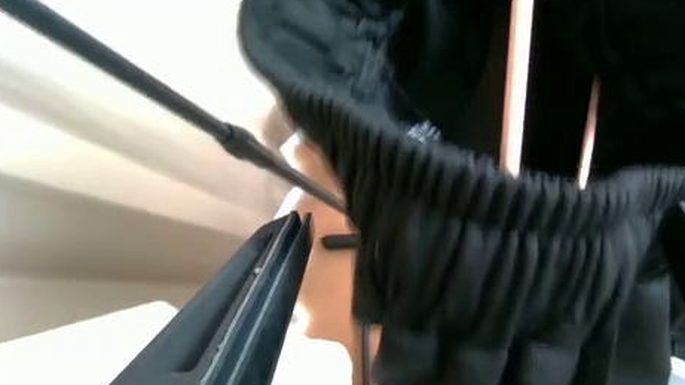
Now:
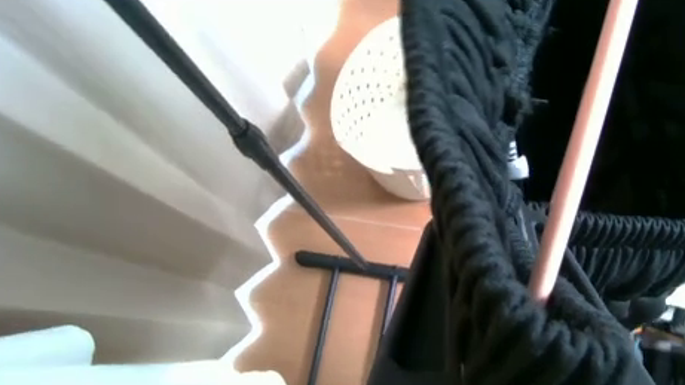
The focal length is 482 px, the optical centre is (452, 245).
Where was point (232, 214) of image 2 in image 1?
[248, 216]
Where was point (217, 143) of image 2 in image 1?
[217, 155]
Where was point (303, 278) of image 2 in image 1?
[335, 260]
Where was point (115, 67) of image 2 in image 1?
[95, 100]
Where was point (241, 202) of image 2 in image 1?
[256, 203]
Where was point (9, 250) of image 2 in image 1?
[52, 300]
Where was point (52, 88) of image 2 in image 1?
[42, 136]
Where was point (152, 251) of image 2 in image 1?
[184, 269]
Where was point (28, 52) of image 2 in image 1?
[9, 107]
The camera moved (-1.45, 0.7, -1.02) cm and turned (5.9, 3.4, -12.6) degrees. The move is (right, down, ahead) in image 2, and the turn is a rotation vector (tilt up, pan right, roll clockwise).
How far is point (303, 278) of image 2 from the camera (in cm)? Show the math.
In image 1: (335, 260)
Lens distortion: small
With the camera's turn undone = (335, 260) rotated by (-5.9, -3.4, 12.6) degrees = (298, 281)
Shift in x = 298 - 303 = -5 px, too small to triangulate
Depth: about 134.9 cm
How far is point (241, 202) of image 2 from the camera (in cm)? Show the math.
In image 1: (256, 203)
Lens distortion: small
With the camera's turn undone = (256, 203) rotated by (-5.9, -3.4, 12.6) degrees = (233, 206)
Shift in x = 233 - 241 = -8 px, too small to triangulate
Depth: about 117.2 cm
